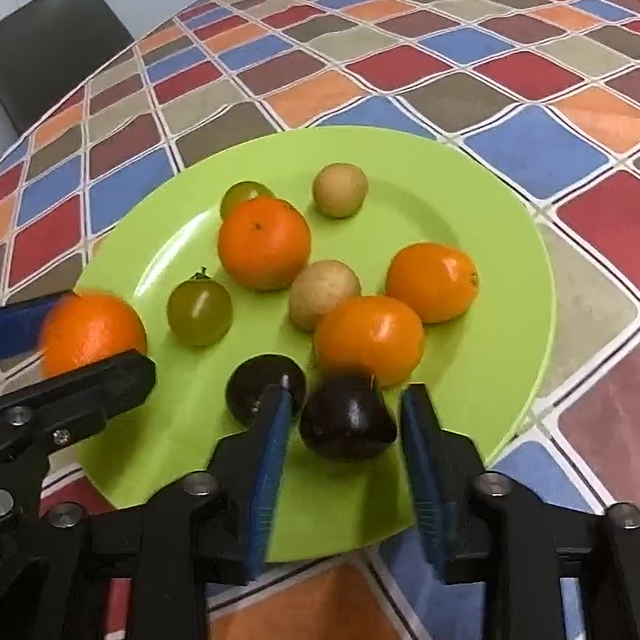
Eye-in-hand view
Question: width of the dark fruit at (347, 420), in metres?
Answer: approximately 0.026 metres

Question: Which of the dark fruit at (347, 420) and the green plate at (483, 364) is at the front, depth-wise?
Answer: the dark fruit

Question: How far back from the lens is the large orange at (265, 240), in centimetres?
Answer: approximately 18.5 centimetres

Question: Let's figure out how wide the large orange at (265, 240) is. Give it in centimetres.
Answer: approximately 4.0 centimetres

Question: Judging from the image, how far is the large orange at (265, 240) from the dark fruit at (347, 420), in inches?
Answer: approximately 3.5 inches

